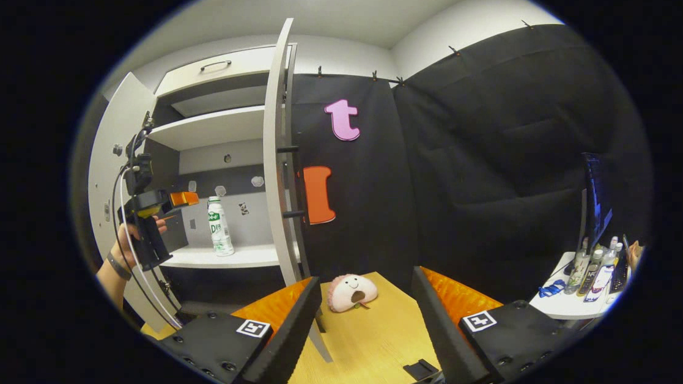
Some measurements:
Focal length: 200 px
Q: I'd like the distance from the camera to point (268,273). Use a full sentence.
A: From the lens, point (268,273) is about 78.8cm away.
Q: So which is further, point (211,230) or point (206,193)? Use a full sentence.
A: Looking at point (211,230) and point (206,193), the one further back is point (206,193).
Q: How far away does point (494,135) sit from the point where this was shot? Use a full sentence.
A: The distance between the lens and point (494,135) is 64.1cm.
